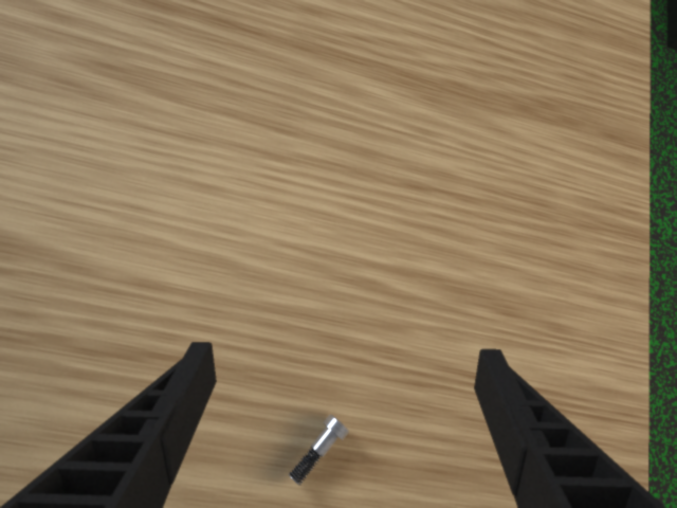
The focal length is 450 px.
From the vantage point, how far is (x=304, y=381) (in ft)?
0.74

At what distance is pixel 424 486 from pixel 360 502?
34 mm

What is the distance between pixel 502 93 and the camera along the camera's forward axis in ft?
0.95

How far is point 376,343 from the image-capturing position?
237 millimetres

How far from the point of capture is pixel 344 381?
0.23 metres

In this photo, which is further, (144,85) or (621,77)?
(621,77)

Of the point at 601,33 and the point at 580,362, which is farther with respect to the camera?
the point at 601,33

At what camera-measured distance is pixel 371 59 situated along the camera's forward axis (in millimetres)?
274

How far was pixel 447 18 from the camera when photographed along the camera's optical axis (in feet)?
0.96

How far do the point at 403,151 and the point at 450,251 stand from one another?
0.06 m

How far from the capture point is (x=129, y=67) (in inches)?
9.52

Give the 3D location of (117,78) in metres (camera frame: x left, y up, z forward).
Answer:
(0.116, 0.092, 0.239)

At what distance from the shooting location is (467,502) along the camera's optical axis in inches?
9.02

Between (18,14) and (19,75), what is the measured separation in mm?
35

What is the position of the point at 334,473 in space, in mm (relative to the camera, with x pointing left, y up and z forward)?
(2, -106, 219)

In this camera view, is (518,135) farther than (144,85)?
Yes

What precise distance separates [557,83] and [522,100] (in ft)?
0.11

